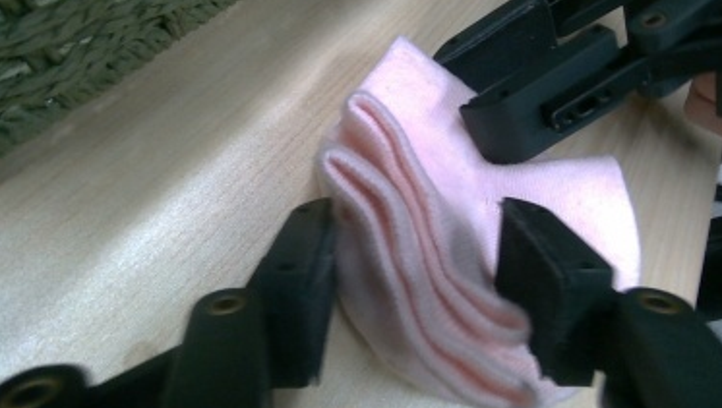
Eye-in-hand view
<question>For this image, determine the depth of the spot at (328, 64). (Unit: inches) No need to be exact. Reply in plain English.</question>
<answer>The range from the camera to the spot at (328, 64) is 5in.</answer>
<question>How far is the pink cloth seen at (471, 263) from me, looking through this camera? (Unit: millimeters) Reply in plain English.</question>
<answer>Along the camera's viewing axis, the pink cloth seen at (471, 263) is 92mm out.</answer>
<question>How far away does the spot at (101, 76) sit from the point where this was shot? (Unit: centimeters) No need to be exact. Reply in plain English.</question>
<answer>Measured from the camera, the spot at (101, 76) is 9cm away.</answer>
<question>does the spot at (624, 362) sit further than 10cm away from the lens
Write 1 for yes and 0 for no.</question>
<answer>0</answer>
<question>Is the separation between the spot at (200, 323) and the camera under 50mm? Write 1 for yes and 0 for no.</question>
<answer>0</answer>
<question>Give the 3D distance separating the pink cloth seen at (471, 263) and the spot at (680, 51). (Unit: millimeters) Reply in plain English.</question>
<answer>The pink cloth seen at (471, 263) and the spot at (680, 51) are 68mm apart.</answer>
